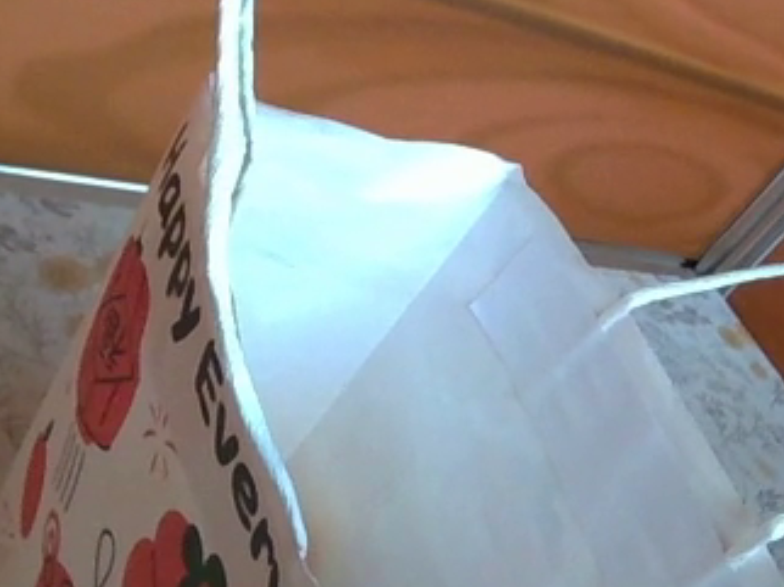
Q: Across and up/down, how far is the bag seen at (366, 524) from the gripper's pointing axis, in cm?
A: left 1.1cm, down 18.3cm
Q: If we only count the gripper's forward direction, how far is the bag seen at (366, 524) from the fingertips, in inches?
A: 7.7in
